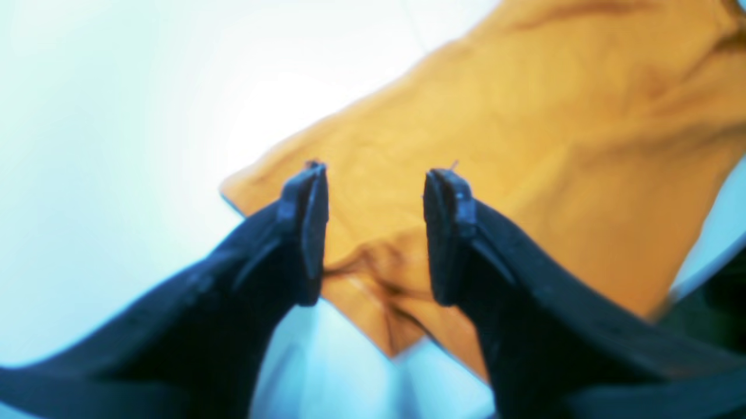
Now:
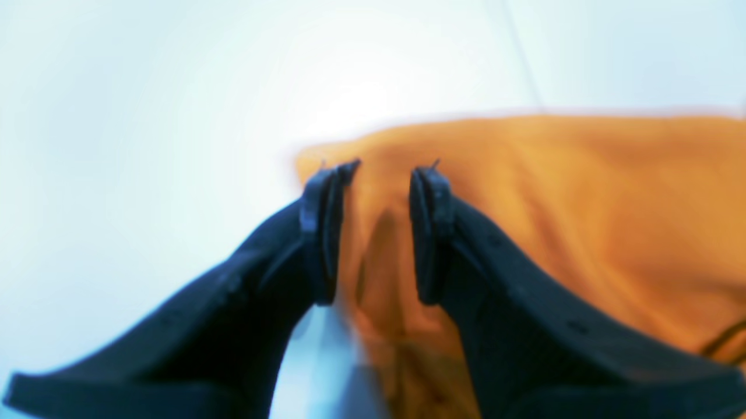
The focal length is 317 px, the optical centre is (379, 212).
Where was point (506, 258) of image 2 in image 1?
on the gripper
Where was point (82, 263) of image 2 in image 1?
[43, 19]
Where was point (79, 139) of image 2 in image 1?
out of view
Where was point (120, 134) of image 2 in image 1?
out of view
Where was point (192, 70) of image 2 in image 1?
out of view
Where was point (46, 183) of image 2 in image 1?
out of view
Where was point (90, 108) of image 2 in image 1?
out of view
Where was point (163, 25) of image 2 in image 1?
out of view
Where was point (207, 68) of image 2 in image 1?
out of view
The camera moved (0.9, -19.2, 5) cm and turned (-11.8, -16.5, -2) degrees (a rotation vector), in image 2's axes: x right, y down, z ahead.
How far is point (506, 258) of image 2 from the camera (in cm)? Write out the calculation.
Same point in image 1: it moves with the camera, so can't triangulate
Depth by eye ≈ 6.9 cm
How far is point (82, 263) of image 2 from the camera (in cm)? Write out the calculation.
Same point in image 1: (43, 19)
Lens distortion: too large to triangulate
Depth by eye ≈ 15.9 cm
